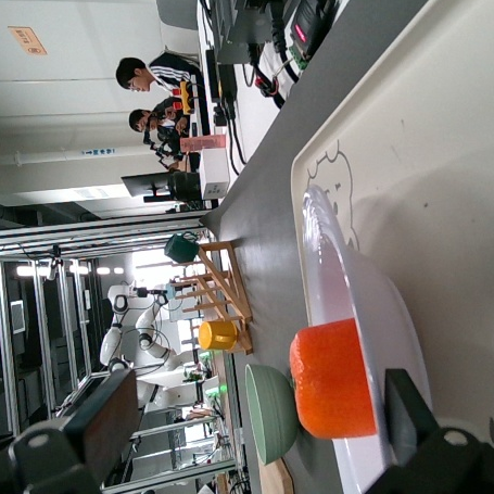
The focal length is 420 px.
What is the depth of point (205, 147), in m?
1.093
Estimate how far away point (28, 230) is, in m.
1.311
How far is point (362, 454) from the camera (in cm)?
27.4
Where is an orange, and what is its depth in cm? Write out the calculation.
Location: (332, 380)
Edges: (319, 326), (340, 438)
Span in the image = sqrt((340 - 319)**2 + (438 - 326)**2) = 114 px
Actual span ~ 5.9 cm
Distance from the camera = focal length * actual span / span in the image = 420 * 5.9 / 114 = 21.7 cm
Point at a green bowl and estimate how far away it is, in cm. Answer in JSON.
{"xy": [267, 412], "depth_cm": 53.8}
